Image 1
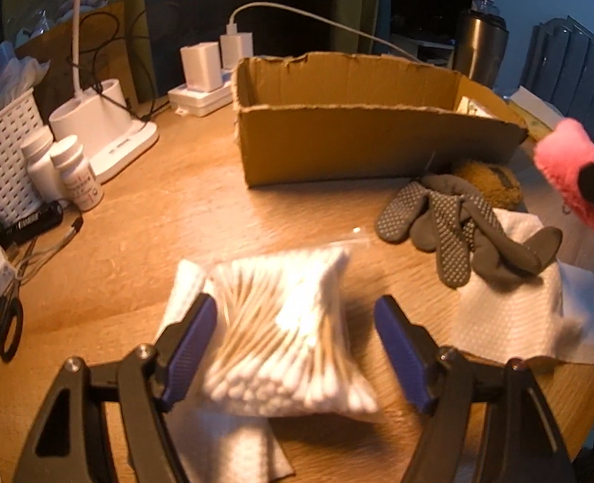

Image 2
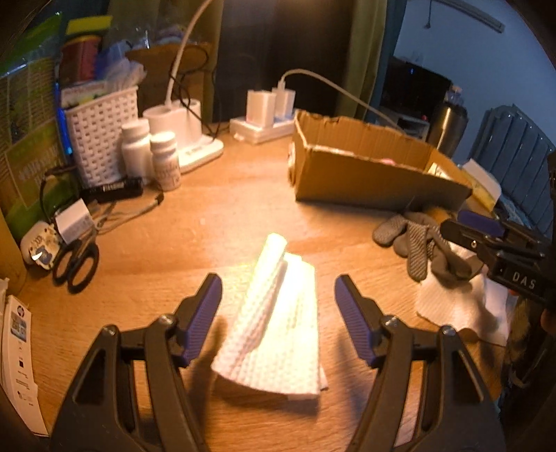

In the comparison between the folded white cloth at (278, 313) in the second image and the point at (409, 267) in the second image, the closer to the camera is the folded white cloth at (278, 313) in the second image.
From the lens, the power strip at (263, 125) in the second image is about 12.4 in away.
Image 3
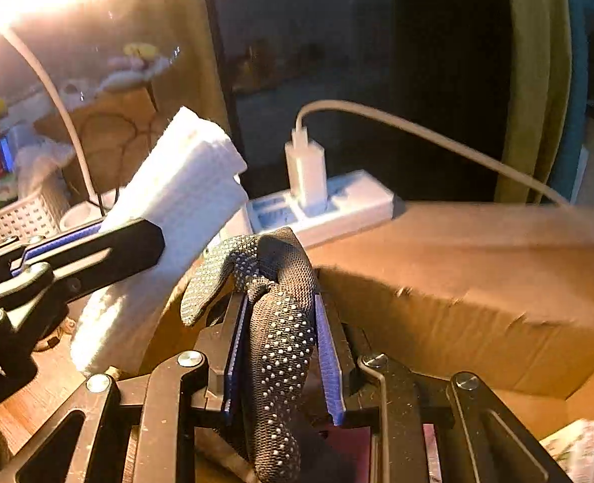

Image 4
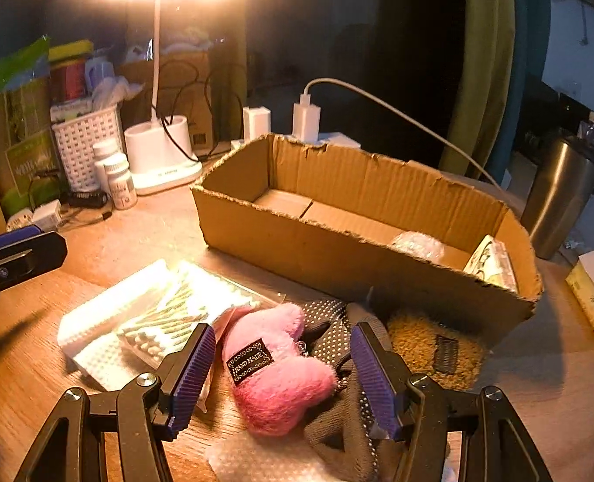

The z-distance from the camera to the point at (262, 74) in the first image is 8.8 in.
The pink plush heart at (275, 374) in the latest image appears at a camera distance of 4.6 in.
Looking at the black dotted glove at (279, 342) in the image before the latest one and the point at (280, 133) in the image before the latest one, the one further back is the point at (280, 133) in the image before the latest one.
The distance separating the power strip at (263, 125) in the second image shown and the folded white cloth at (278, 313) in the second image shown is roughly 11.4 in.
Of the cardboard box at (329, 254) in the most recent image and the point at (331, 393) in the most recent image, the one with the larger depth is the cardboard box at (329, 254) in the most recent image.
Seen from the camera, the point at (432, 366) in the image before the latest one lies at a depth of 6.7 in.
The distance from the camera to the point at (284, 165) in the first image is 7.1 in.
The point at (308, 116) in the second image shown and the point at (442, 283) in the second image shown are 10.7 in apart.
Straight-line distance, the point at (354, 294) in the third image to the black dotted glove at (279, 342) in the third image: 3.0 in.
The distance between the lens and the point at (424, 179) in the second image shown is 7.7 in.
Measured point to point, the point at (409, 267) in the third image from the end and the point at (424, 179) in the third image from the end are 4.0 in apart.
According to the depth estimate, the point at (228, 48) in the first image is 11.4 in from the camera.
